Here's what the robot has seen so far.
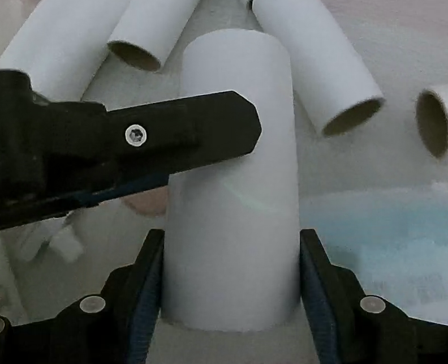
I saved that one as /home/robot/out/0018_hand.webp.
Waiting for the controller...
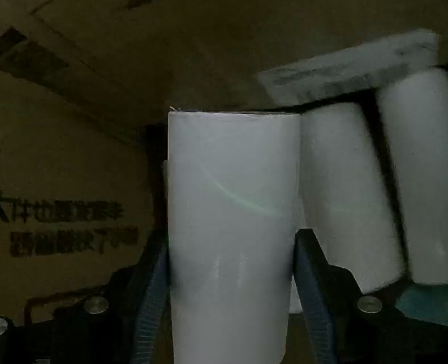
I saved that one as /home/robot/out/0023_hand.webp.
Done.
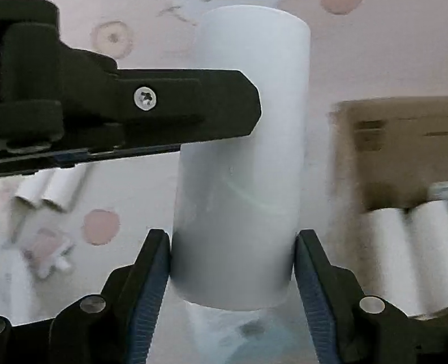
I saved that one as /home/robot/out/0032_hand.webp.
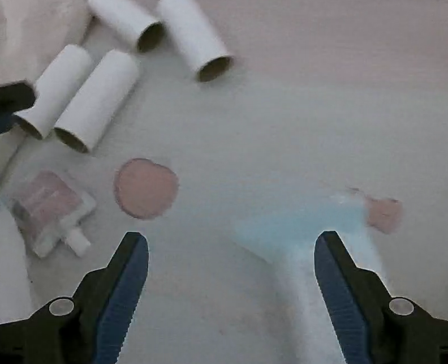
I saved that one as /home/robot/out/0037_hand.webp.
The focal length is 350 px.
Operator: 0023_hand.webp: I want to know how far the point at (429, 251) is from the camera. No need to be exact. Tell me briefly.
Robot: Depth: 15 cm.
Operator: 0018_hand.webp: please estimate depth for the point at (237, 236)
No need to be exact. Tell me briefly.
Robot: 10 cm.
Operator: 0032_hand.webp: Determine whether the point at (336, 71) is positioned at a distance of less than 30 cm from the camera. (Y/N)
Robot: N.
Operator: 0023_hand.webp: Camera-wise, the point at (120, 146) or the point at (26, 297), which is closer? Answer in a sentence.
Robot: The point at (26, 297) is nearer.
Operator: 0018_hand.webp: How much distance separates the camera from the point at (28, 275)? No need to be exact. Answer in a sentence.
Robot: It's about 21 cm away.
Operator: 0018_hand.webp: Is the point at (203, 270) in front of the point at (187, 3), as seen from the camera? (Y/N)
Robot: Y.
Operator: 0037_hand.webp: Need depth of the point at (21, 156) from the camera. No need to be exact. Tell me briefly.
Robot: Depth: 30 cm.
